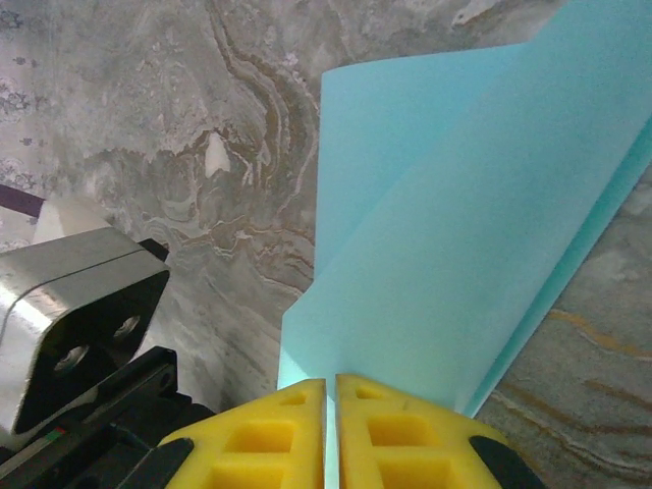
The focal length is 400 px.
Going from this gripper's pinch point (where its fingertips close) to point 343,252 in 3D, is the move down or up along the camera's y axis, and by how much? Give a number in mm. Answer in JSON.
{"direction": "up", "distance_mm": 33}

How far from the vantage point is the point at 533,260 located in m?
0.07

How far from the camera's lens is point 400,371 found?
9.4 centimetres

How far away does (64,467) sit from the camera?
0.377 feet

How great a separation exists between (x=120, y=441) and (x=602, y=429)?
0.444ft

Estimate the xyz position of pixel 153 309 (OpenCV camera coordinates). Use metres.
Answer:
(-0.054, 0.020, 0.123)

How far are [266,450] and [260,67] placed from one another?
4.62 inches

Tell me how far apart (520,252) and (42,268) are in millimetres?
103

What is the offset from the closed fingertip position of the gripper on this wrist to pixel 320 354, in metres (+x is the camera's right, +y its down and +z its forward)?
(-0.003, -0.005, 0.019)

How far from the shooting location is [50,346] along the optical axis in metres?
0.09

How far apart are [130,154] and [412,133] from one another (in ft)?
0.70

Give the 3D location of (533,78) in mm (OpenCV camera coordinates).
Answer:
(37, -30, 71)

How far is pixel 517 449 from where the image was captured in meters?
0.08

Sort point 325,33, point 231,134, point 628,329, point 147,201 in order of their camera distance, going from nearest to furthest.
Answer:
point 628,329, point 325,33, point 231,134, point 147,201

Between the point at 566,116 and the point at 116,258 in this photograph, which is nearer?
the point at 566,116

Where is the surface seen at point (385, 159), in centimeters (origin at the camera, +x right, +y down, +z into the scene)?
(1.4, -2.1, 9.7)

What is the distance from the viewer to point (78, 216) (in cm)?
12.6

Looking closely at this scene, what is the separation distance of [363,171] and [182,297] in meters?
0.14

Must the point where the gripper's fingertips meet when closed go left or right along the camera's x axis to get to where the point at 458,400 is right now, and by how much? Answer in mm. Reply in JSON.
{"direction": "right", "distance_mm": 28}

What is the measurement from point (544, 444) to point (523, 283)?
0.100 ft

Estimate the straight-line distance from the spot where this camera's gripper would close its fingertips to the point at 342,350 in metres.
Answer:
0.01

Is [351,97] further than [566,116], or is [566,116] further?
[351,97]

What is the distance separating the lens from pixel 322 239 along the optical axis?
116 mm

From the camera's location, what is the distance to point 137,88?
0.756ft

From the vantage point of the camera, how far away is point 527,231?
74 millimetres

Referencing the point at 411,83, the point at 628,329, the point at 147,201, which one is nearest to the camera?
the point at 628,329
